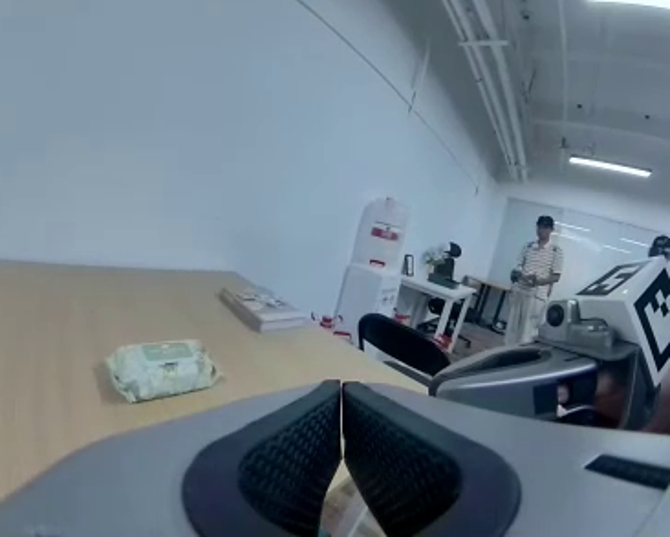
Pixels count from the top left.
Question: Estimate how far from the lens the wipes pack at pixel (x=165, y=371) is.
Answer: It's 0.41 m away.

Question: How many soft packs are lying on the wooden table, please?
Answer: Just one.

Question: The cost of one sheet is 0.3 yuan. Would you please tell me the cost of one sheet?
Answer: One sheet costs 0.3 yuan.

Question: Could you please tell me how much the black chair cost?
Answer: Sorry, I can't tell its price.

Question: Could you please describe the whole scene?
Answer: A gripper with dark textured fingers is held over a light wooden table, on which there are a pale green soft pack and a book-like or box-like object. Beyond the table are a black chair, a white water dispenser and a white desk along a plain wall. In the background, someone in a striped top and a dark cap is standing, and pipes and bright lights run along the ceiling.

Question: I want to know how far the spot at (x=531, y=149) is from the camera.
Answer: Somewhere near 4.10 m.

